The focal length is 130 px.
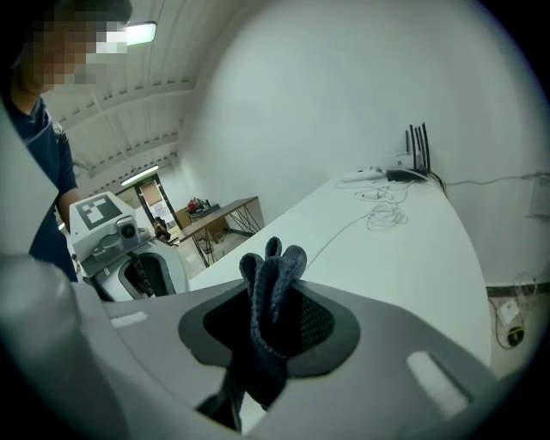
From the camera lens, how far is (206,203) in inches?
110.16

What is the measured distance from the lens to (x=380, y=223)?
0.912 ft

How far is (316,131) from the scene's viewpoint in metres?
0.789

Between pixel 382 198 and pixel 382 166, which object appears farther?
pixel 382 166

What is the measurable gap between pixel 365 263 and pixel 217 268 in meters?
0.393

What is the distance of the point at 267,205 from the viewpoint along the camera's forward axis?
153.0 centimetres

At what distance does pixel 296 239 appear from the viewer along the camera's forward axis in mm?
372

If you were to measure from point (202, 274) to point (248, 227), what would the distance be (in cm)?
167.5

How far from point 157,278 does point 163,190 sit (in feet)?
15.768

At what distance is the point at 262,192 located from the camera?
148.5 cm

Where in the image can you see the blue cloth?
[273, 263]

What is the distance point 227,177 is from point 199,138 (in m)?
0.984

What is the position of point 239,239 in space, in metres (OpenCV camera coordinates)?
(-0.607, 0.415, 2.294)

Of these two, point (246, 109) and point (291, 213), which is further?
point (246, 109)

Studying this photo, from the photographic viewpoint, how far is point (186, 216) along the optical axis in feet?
11.192

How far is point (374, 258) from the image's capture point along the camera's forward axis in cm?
20.5

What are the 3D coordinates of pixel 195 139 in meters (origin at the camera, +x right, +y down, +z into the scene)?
(-1.442, -1.433, 2.015)

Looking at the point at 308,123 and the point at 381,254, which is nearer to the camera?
the point at 381,254
